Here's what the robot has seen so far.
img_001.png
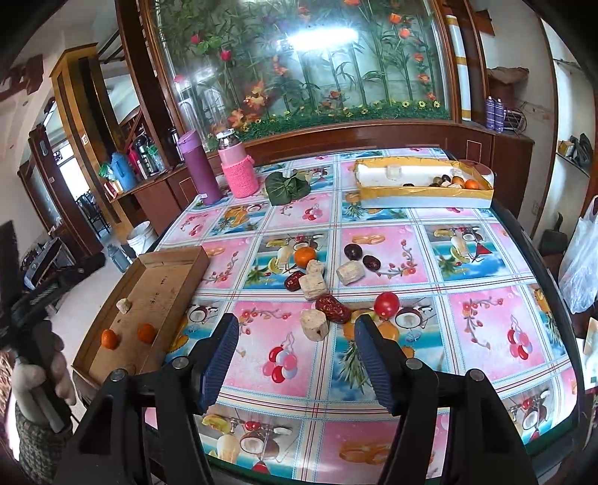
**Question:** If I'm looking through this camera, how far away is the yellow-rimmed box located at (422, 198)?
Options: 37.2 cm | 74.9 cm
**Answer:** 37.2 cm

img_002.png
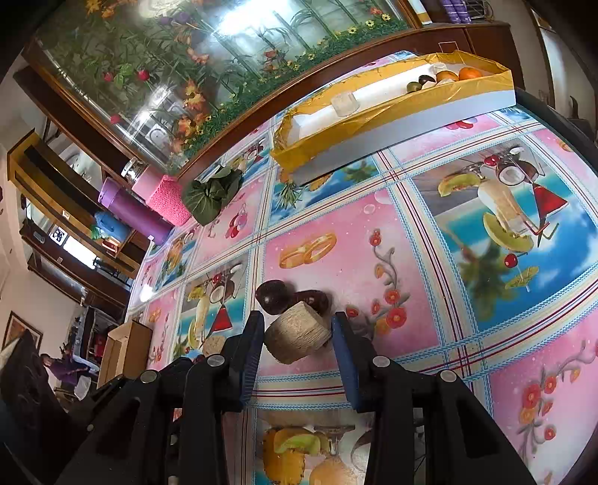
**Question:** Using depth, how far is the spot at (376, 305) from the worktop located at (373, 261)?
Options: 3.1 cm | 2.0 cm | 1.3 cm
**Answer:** 3.1 cm

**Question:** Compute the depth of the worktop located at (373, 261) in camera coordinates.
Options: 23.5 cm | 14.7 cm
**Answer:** 14.7 cm

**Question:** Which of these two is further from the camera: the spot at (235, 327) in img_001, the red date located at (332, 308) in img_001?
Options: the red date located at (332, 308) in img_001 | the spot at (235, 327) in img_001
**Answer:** the red date located at (332, 308) in img_001

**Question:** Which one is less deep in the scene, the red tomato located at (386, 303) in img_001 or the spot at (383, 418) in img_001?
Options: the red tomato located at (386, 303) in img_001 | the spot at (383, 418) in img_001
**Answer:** the spot at (383, 418) in img_001

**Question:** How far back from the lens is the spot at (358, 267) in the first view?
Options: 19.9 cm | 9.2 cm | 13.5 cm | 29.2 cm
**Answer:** 29.2 cm

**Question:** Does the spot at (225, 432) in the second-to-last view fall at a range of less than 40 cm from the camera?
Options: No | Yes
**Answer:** Yes

